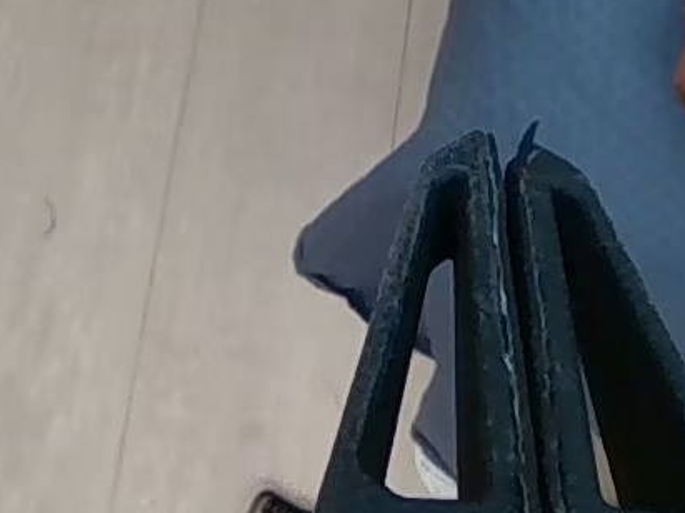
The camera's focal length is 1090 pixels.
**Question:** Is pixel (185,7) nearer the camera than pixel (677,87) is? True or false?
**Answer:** False.

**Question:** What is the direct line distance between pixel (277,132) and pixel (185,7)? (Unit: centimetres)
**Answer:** About 13.1cm.

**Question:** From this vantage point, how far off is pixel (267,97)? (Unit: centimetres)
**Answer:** About 85.7cm.

